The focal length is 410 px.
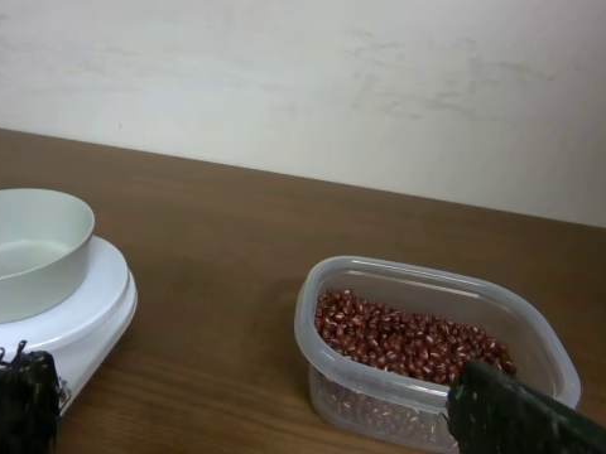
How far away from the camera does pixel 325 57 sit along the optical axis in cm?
54.7

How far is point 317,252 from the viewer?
1.480 feet

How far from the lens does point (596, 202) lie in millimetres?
607

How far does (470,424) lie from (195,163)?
1.899 feet

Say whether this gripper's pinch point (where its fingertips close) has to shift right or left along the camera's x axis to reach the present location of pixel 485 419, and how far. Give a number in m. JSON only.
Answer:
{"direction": "right", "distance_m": 0.048}

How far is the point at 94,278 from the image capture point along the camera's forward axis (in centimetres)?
30.0

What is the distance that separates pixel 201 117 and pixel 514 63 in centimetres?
41.9

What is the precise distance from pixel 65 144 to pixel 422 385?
0.625 meters

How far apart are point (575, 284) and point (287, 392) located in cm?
36.4

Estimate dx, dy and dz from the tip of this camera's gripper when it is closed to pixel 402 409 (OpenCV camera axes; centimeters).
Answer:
(6.6, 7.0, 14.6)

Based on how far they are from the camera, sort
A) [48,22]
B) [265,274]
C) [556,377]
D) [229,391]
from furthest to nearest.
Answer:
[48,22]
[265,274]
[229,391]
[556,377]

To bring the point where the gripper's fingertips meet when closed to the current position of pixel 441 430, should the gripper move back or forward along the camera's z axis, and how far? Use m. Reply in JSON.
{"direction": "forward", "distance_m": 0.153}

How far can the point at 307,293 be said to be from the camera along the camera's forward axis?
274mm

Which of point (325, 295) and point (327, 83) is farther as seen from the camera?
point (327, 83)

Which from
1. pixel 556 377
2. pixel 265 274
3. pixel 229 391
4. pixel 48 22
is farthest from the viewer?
pixel 48 22

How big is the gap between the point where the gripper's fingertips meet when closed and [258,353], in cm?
23.2

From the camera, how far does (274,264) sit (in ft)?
1.385

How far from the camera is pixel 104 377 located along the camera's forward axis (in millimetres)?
273

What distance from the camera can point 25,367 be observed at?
78mm

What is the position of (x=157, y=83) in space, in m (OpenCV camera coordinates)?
(-0.214, -0.210, 0.580)

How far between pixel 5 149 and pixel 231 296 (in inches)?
18.13

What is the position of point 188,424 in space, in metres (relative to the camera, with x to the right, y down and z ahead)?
(-0.073, 0.127, 0.255)

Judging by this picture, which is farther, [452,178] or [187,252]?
[452,178]

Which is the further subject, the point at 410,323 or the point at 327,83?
the point at 327,83

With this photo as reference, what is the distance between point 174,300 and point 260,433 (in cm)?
14.2

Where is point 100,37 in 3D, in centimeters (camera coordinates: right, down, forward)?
(-29.0, -27.2, 55.5)

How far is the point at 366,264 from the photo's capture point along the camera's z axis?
313 millimetres
